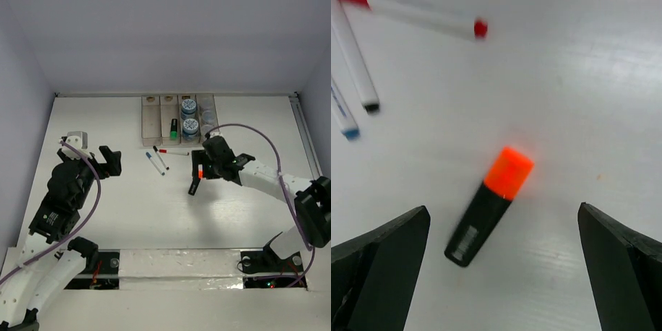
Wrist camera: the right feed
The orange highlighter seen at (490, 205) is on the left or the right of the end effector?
Left

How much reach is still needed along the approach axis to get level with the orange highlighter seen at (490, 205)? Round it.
4 centimetres

